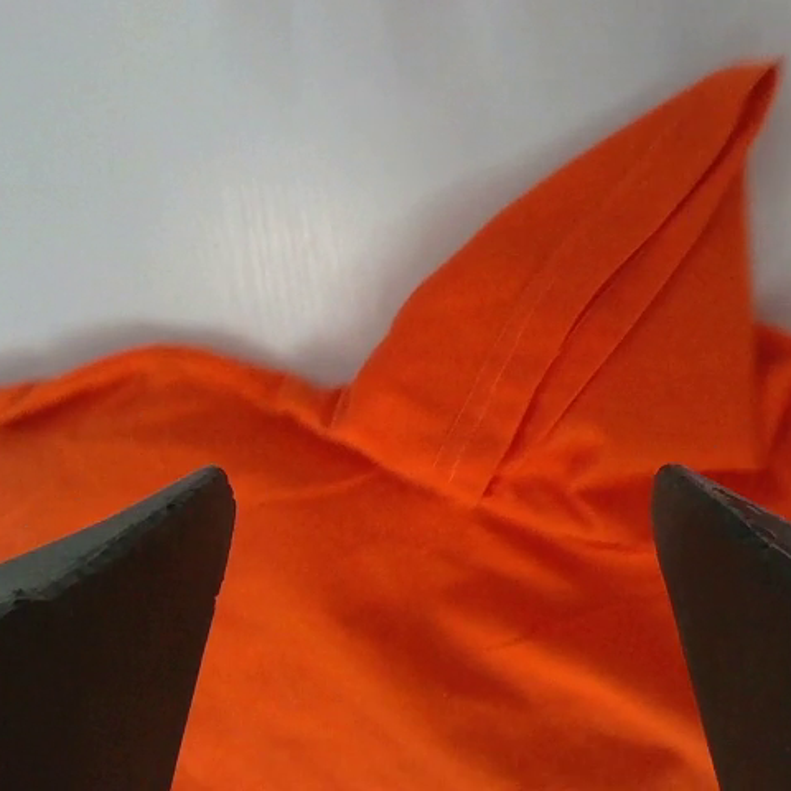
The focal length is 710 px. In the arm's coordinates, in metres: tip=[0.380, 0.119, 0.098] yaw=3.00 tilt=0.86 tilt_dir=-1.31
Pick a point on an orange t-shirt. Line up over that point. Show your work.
Orange t-shirt: pixel (444, 646)
Where the gripper would land: (544, 429)
Offset right in the picture ≈ -0.042 m
Offset up in the picture ≈ -0.085 m
Picture right, in the arm's axes = (cos(yaw), sin(yaw)) = (cos(3.00), sin(3.00)) = (-0.990, 0.141)
Picture up, in the arm's axes = (-sin(yaw), cos(yaw)) = (-0.141, -0.990)
Move = offset right · picture right + offset up · picture up = -0.042 · (-0.990, 0.141) + (-0.085) · (-0.141, -0.990) = (0.054, 0.078) m
Goal = tip + move = (0.380, 0.119) + (0.054, 0.078) = (0.434, 0.197) m
Length of the move = √(0.054² + 0.078²) = 0.095 m
Lined up already (within 0.02 m)? 0.095 ≥ 0.02, so no
